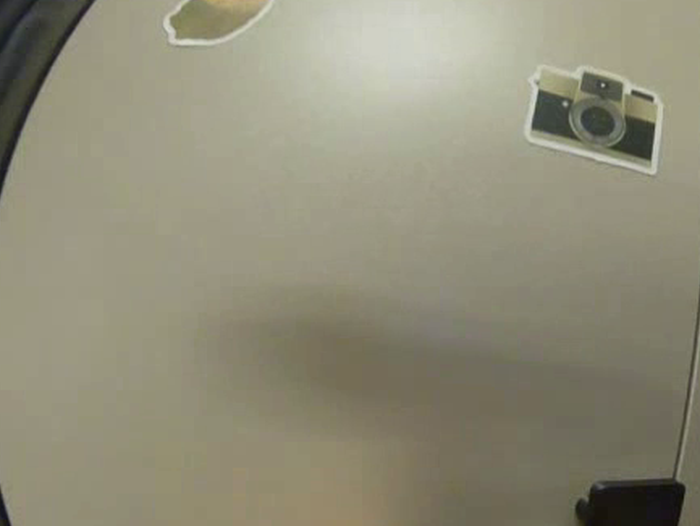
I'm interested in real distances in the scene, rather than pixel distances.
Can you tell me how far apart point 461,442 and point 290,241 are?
0.262 feet

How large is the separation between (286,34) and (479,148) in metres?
0.074

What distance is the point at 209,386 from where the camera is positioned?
140mm

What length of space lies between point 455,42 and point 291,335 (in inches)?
4.26

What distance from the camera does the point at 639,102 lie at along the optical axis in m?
0.144

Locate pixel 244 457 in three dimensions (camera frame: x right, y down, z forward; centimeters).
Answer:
(-3.4, 5.9, 13.8)

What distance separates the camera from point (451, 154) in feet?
0.470

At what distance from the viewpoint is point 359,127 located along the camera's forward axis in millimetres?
145

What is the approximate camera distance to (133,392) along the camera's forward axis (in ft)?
0.462

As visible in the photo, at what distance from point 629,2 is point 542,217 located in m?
0.103

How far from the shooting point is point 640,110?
143 millimetres

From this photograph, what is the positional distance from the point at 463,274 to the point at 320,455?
7.0 centimetres

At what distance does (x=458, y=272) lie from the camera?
0.461 ft

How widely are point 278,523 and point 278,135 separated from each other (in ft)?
0.410

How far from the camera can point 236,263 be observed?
142 mm

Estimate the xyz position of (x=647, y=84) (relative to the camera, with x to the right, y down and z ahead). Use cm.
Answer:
(9.1, -7.3, 14.4)

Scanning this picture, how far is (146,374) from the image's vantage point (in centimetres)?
14.1

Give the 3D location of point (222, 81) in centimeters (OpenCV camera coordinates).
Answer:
(-4.3, -6.2, 14.7)
